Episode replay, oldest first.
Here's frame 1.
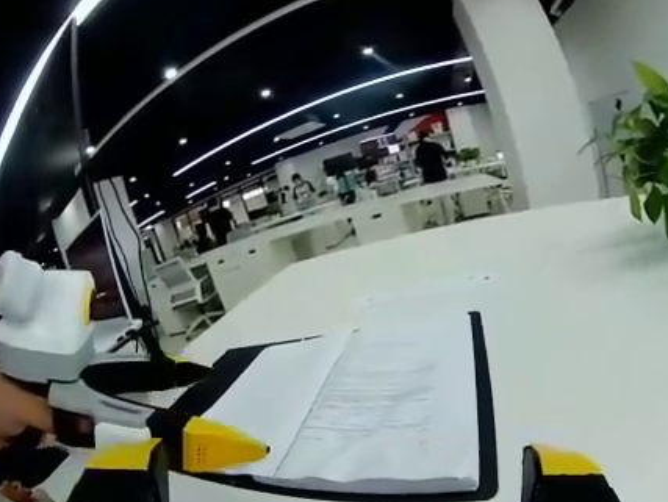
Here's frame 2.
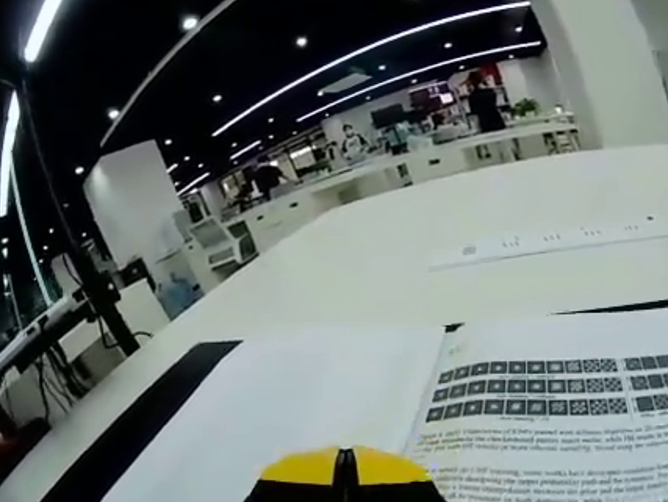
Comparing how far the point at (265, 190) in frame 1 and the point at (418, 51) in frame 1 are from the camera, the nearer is the point at (418, 51) in frame 1.
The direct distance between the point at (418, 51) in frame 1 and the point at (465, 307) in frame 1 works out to 503 cm.
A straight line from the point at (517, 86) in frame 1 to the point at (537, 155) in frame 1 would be 60 cm long.
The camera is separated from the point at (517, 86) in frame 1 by 219 cm.
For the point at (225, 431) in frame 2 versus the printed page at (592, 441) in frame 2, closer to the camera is the printed page at (592, 441) in frame 2.
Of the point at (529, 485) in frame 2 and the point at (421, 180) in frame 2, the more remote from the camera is the point at (421, 180) in frame 2.
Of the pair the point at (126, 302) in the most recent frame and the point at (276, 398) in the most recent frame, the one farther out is the point at (126, 302) in the most recent frame.
